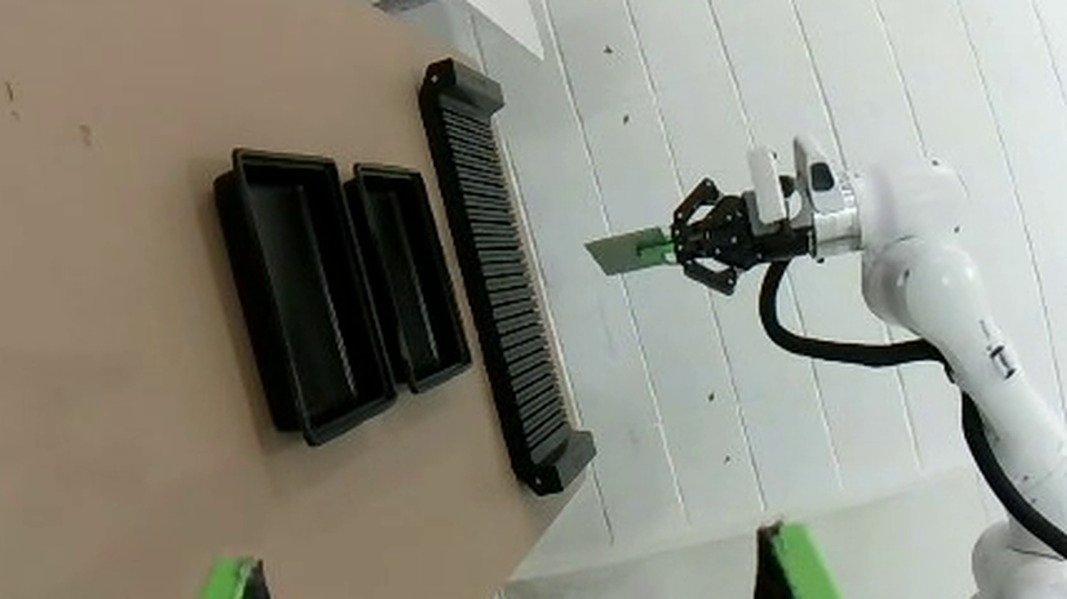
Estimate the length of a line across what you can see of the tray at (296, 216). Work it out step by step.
Physical size ≈ 18.9 cm
Opposite edges: (267, 153), (340, 432)
Size in pixels = √((340 - 267)² + (432 - 153)²) = 288 px
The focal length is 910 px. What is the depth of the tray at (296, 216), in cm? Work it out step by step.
Depth = focal length × physical size / size in pixels = 910 × 18.9 / 288 = 59.7 cm
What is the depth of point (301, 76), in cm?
70.6
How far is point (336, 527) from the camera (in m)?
0.587
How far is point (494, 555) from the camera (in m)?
0.822
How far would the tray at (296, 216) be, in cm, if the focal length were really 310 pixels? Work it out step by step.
Depth = focal length × physical size / size in pixels = 310 × 18.9 / 288 = 20.3 cm
